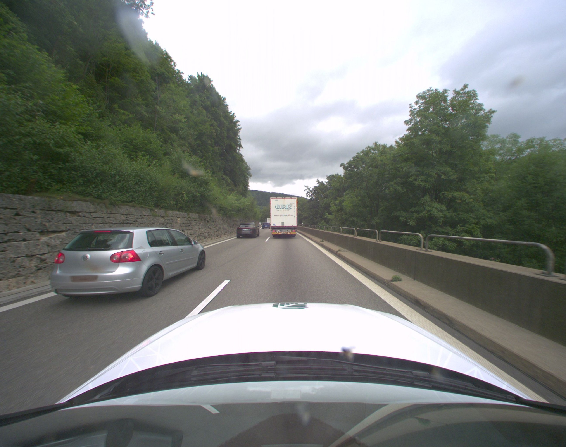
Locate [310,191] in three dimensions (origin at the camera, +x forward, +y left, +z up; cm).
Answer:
(6189, -697, 891)

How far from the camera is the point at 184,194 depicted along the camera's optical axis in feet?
46.0

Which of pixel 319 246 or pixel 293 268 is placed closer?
pixel 293 268

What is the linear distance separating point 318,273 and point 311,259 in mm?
2619

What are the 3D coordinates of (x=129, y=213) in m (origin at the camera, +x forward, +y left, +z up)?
(9.05, 6.73, 0.39)

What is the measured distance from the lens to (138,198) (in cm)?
999

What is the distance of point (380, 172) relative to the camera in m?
15.9

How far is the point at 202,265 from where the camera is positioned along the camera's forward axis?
7893 mm

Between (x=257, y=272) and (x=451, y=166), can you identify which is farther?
(x=451, y=166)

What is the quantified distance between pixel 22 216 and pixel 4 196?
0.58 m

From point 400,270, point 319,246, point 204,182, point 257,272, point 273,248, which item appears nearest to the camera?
point 400,270

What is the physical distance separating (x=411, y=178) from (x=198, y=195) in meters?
14.8

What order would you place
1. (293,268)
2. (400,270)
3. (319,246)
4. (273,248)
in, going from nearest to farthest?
(400,270), (293,268), (273,248), (319,246)

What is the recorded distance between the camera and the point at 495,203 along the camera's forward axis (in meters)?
12.0

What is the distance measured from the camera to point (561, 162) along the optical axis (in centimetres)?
1060

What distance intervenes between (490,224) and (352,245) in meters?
8.12

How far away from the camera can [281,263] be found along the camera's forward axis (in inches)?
317

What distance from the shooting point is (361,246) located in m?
8.76

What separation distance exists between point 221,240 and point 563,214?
21.7 metres

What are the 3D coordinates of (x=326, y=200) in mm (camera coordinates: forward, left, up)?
(50467, -9358, 5229)

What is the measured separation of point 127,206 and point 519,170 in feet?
65.2

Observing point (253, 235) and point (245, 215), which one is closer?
point (253, 235)

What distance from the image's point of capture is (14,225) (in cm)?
513
